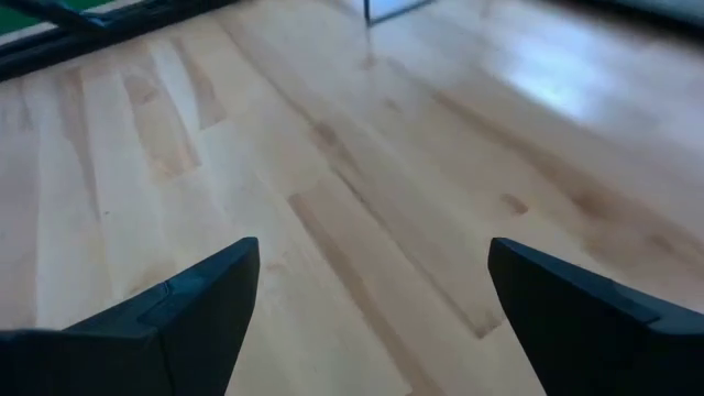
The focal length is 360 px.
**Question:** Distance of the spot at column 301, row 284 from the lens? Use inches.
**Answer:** 8.8

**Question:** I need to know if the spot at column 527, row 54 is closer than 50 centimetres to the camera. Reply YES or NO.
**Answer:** YES.

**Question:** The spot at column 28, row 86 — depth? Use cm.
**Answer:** 44.4

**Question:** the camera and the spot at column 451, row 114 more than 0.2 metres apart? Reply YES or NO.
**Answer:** YES.

